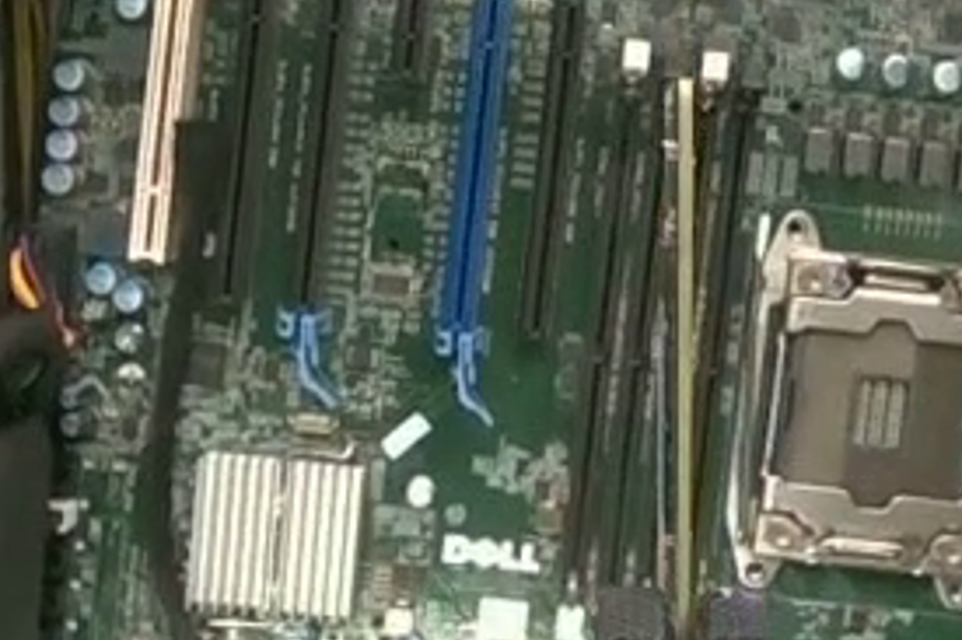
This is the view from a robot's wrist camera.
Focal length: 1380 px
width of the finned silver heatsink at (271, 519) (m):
0.04
